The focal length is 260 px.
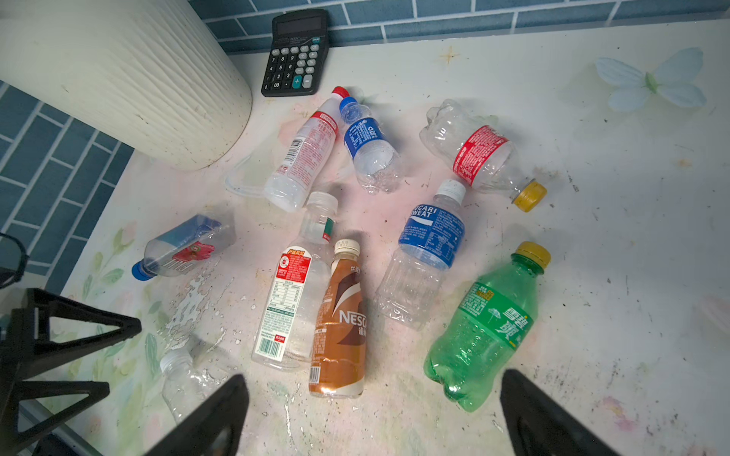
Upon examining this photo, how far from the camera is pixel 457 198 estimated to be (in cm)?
29.2

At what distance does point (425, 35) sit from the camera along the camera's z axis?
455mm

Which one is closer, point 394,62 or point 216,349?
point 216,349

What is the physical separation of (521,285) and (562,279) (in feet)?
0.24

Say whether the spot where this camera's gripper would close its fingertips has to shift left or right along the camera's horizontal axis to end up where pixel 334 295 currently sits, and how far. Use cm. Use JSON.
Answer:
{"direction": "left", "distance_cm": 4.1}

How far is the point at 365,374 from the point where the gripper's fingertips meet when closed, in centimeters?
23.2

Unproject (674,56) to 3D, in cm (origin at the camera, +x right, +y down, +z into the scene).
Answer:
(36.7, -20.9, 31.2)

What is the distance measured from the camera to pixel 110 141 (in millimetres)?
584

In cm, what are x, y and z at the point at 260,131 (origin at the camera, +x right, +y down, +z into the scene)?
(-20.7, -18.7, 47.8)

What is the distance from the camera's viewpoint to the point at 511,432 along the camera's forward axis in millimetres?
85

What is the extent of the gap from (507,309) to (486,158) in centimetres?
14.8

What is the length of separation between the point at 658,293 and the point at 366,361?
305mm

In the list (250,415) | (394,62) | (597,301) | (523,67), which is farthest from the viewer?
(394,62)

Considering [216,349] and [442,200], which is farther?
[216,349]

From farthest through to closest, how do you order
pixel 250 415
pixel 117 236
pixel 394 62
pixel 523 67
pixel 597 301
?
pixel 117 236 > pixel 394 62 > pixel 523 67 > pixel 250 415 > pixel 597 301

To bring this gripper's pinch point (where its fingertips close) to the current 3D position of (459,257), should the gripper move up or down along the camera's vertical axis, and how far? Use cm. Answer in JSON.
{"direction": "up", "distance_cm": 2.9}

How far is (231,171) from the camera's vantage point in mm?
469

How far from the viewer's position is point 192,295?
1.352 feet

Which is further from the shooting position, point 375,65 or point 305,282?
point 375,65

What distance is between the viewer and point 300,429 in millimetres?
306

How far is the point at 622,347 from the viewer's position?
24.7 cm

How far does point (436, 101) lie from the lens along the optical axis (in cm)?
38.8

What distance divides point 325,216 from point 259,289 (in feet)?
0.48

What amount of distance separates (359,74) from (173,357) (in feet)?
1.62

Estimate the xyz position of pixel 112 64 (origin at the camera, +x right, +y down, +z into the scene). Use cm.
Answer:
(-31.8, -20.0, 31.6)

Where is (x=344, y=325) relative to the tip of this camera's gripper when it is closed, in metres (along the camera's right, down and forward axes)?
(-0.027, 0.035, 0.176)

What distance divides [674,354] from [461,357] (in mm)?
198
